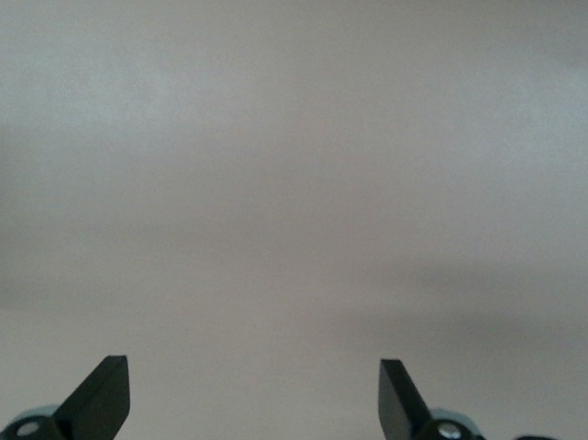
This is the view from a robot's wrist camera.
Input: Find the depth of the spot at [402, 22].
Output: Its depth is about 53.3 cm.
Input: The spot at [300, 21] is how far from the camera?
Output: Looks like 53.3 cm.
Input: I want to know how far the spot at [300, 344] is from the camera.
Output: Somewhere near 59.2 cm.
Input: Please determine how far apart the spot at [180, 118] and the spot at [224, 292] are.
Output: It's about 23.9 cm.
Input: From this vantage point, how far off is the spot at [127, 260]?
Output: It's about 57.5 cm away.
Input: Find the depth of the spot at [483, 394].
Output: Depth: 60.1 cm.
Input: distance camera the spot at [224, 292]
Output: Around 58.1 cm.
